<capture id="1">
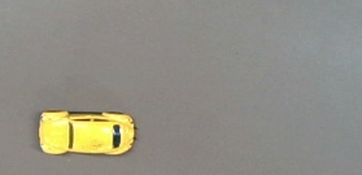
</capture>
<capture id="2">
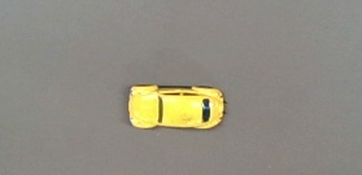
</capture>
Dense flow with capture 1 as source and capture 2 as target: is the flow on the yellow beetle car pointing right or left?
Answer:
Right.
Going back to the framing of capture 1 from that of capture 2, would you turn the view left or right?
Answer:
Right.
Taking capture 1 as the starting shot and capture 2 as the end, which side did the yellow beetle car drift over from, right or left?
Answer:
Left.
